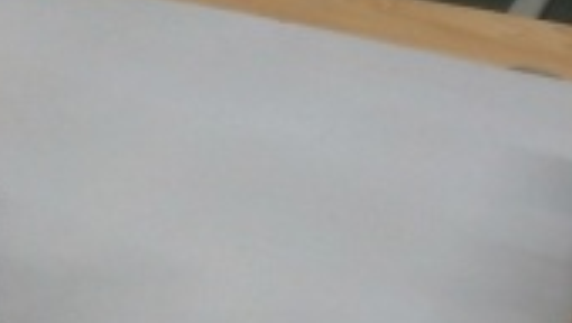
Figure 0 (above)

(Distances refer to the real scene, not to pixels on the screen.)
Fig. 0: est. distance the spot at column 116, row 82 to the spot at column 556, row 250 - 9.9 in
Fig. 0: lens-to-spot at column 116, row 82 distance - 16.5 in
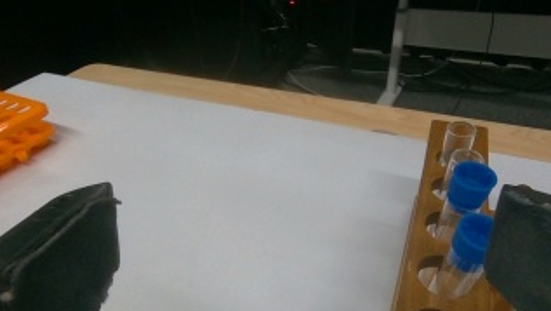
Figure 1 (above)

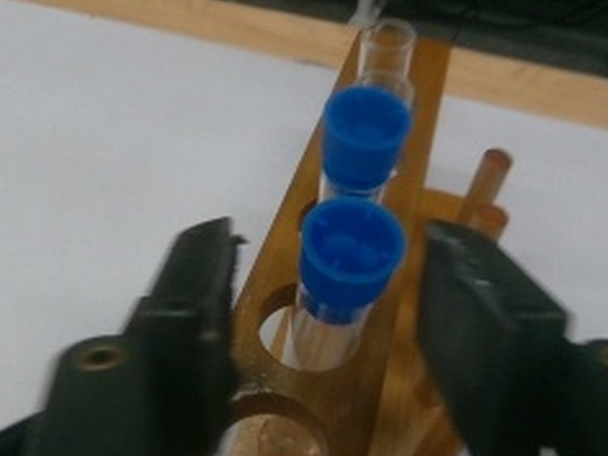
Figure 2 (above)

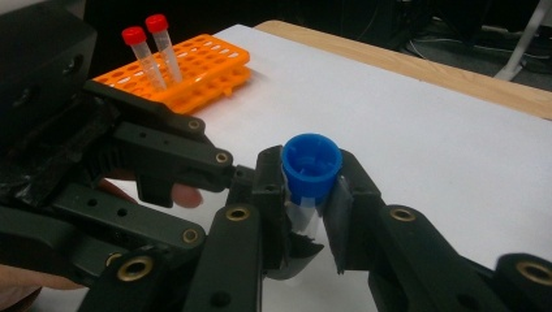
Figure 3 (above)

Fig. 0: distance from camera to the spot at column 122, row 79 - 16.6 in
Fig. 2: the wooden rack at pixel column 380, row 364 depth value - 4.5 in
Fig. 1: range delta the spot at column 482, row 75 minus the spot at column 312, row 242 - 62.3 in
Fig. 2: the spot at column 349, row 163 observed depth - 4.3 in
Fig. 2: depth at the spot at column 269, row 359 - 4.5 in
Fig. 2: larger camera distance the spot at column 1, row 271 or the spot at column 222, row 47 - The spot at column 222, row 47
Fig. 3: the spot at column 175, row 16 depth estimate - 41.0 in
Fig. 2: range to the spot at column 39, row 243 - 9.4 in
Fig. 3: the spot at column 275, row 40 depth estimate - 20.5 in
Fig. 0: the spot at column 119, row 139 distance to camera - 14.9 in
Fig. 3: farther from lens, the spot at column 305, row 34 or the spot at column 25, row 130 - The spot at column 305, row 34
